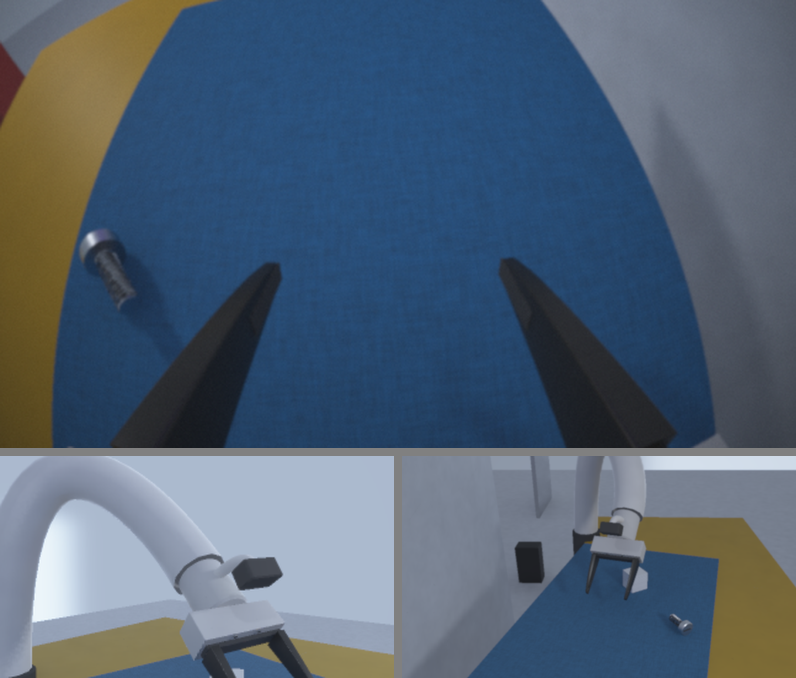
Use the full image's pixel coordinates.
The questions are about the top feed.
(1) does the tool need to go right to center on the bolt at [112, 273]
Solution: no
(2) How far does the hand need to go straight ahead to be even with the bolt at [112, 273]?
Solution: About 1.8 centimeters along the axis.
